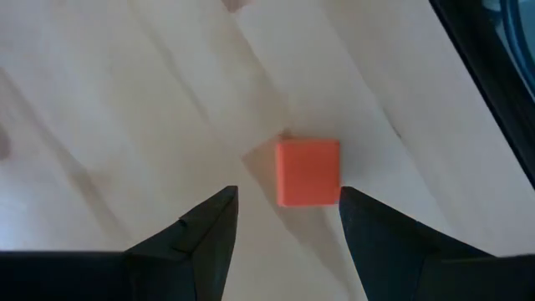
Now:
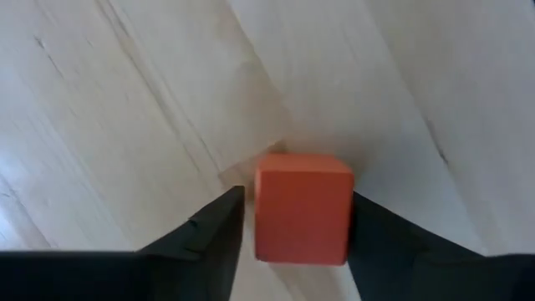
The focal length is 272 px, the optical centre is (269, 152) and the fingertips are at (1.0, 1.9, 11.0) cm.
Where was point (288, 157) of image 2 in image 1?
[294, 141]
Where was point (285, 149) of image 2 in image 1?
[291, 134]
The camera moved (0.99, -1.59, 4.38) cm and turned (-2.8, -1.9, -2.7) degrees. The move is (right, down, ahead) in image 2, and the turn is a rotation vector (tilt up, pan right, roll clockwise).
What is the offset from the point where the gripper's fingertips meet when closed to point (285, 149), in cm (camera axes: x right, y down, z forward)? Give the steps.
Same point in image 1: (291, 134)
Lens distortion: small
Corrected for the turn = (291, 134) rotated by (2.8, 1.9, 2.7) degrees = (301, 122)
Disparity in y = 122 - 149 = -27 px
Pixels from centre = 122 - 152 = -30 px
Depth = (focal length · move down - pixels from centre · move ahead) / disparity = (272 · (-1.59) - (-30) · 4.38) / (-27) = (-432.48 - (-131.4)) / (-27) = -301.08 / (-27) = 11.2 cm
Right of the camera = (x - centre x) · depth / focal length = (285 - 269) · 11.2 / 272 = 0.7 cm
Down from the camera = (y - centre y) · depth / focal length = (149 - 152) · 11.2 / 272 = -0.1 cm
From the fingertips = (right, down, depth) - fingertips = (0.7, -0.1, 11.2) - (1.0, 1.9, 11.0) = (-0.3, -2.0, 0.2) cm
Between the fingers? no
